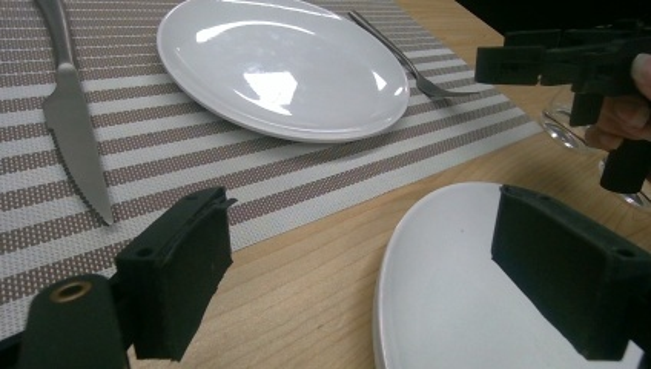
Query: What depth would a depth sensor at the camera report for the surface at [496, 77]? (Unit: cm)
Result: 22.4 cm
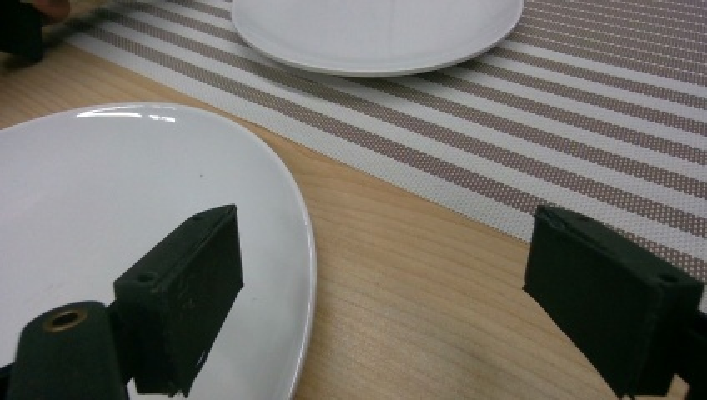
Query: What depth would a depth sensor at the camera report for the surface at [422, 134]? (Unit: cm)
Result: 19.3 cm
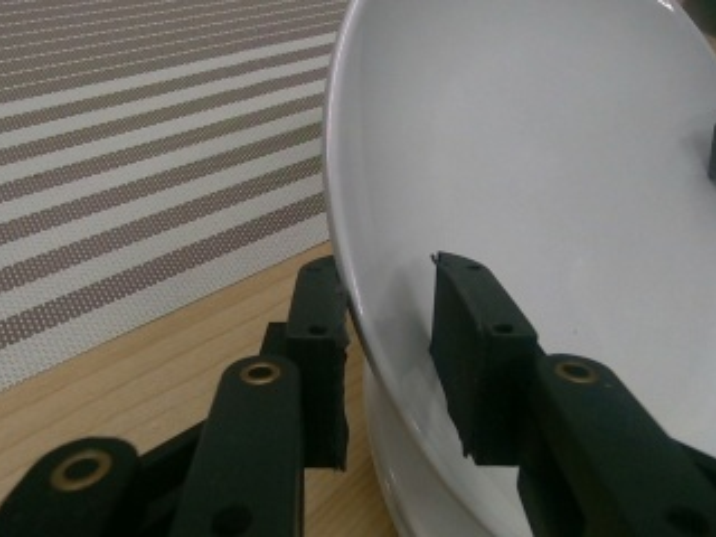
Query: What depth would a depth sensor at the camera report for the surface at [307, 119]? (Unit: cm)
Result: 25.7 cm
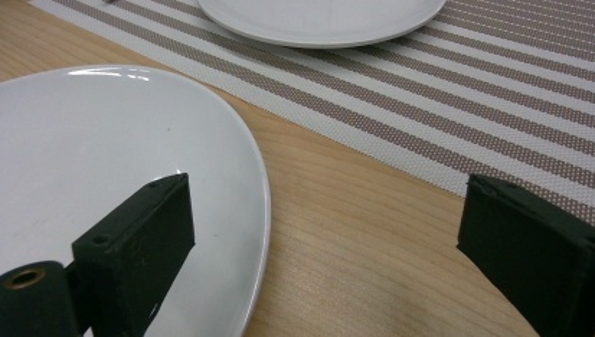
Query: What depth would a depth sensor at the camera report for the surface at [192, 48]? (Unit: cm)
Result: 22.8 cm
